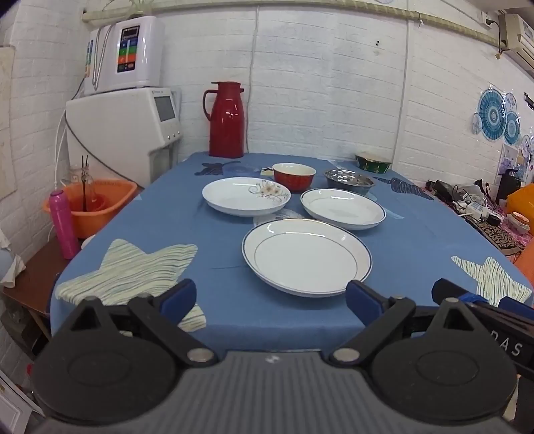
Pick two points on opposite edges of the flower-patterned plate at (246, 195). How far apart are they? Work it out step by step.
Actual size ≈ 17.7 cm
Edge pixels: (202, 194), (289, 199)
Size in pixels = sqrt((289 - 202)^2 + (199 - 194)^2) = 87 px
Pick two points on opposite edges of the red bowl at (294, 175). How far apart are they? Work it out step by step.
Actual size ≈ 10.9 cm
Edge pixels: (272, 167), (311, 184)
Size in pixels = sqrt((311 - 272)^2 + (184 - 167)^2) = 43 px
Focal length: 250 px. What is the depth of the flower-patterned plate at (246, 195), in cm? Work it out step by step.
Distance = focal length * actual size / size in pixels = 250 * 17.7 / 87 = 50.9 cm
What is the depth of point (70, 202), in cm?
64.5
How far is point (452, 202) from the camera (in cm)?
92.2
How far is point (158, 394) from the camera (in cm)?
4.1
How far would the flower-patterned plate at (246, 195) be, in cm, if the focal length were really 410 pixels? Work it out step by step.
Distance = focal length * actual size / size in pixels = 410 * 17.7 / 87 = 83.4 cm
